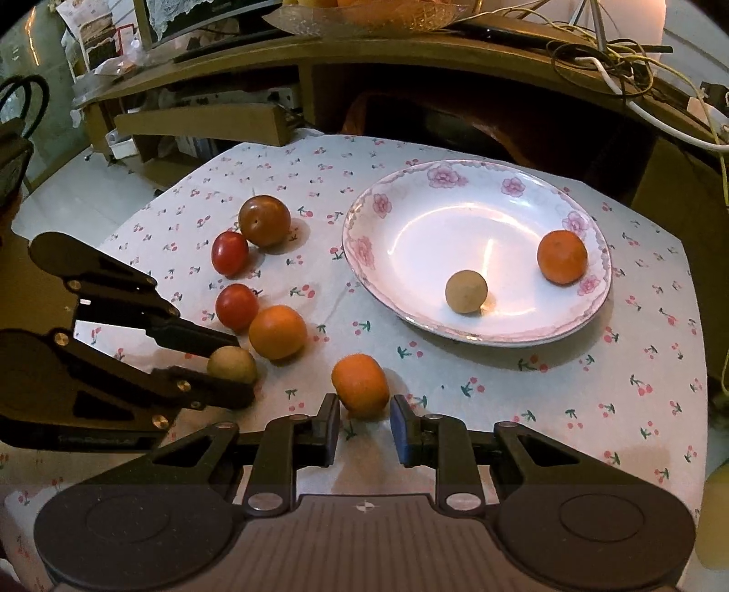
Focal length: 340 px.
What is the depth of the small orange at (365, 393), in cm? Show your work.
Real span ≈ 3.2 cm
Edges: (347, 355), (377, 418)
Span in the image = √((377 - 347)² + (418 - 355)²) = 70 px
Distance from the camera = focal length × real span / span in the image = 340 × 3.2 / 70 = 15.5 cm
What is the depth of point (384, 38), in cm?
25.0
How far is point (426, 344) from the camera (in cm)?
19.4
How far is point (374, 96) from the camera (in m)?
0.375
